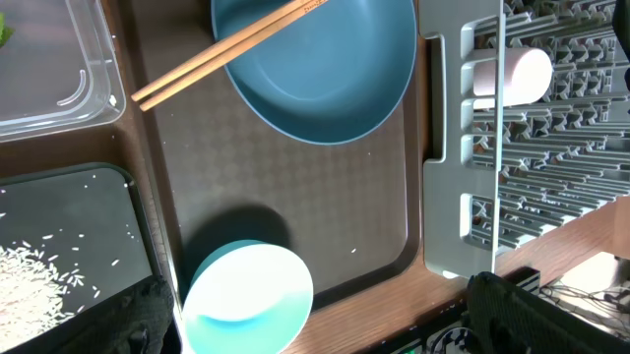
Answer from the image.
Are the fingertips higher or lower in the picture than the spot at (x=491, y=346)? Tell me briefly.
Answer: The fingertips are higher in the picture.
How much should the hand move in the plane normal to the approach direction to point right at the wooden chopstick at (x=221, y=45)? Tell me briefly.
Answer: It's 6.8 centimetres to the left and 5.7 centimetres up.
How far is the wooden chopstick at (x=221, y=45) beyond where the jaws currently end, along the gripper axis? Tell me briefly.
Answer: 17.4 centimetres or so.
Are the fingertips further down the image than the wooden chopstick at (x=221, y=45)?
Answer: Yes.
